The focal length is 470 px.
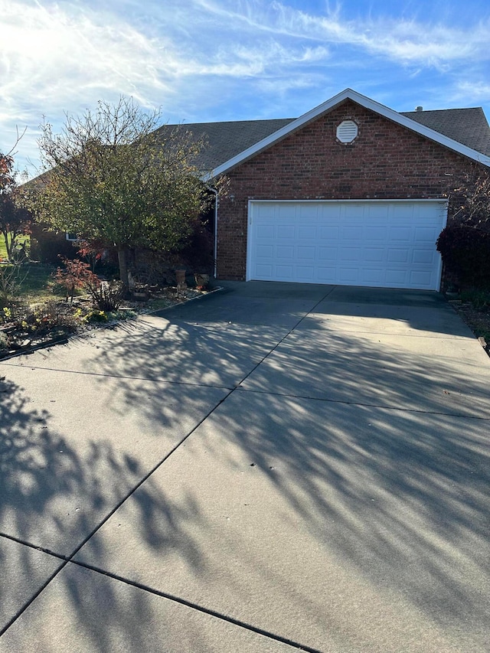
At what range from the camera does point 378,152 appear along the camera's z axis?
12.8 metres

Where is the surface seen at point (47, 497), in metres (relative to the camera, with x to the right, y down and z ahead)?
(-1.25, 1.08, 2.97)

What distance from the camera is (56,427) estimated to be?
13.1 ft

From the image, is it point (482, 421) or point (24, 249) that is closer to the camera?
point (482, 421)

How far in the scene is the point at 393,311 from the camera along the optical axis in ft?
32.4

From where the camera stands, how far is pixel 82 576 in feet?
7.54

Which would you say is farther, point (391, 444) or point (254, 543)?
point (391, 444)

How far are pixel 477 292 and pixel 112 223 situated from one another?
343 inches

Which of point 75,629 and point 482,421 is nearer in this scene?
point 75,629

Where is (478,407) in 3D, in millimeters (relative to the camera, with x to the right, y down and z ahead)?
(2269, 787, 4547)

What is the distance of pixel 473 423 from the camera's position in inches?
164

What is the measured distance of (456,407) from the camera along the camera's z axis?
4559mm

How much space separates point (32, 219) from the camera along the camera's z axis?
1639 centimetres

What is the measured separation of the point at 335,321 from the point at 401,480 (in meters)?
5.63

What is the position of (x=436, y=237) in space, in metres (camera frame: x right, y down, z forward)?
(5.18, -2.40, 12.66)

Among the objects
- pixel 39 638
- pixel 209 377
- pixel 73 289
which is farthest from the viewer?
pixel 73 289

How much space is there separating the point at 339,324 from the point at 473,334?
2.20 meters

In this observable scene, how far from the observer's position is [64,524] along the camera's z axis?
8.87ft

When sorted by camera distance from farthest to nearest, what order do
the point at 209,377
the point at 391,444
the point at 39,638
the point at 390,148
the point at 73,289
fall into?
1. the point at 390,148
2. the point at 73,289
3. the point at 209,377
4. the point at 391,444
5. the point at 39,638

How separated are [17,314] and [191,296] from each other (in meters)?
4.67

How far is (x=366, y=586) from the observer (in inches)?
88.5

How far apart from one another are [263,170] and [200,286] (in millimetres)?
4196

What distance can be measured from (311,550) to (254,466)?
95 cm
